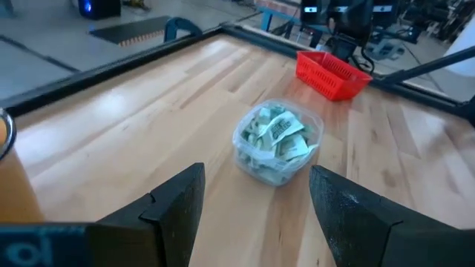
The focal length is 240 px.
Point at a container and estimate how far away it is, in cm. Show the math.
Pixel: (276, 173)
Endpoints: (244, 116), (307, 162)
Apparent size = √((307 − 244)² + (162 − 116)²) = 78 px
Physical size ≈ 10.1 cm
Distance = focal length × physical size / apparent size = 240 × 10.1 / 78 = 31.1 cm
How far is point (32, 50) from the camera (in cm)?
198.8
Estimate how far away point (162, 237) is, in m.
0.062
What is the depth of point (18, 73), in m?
1.705
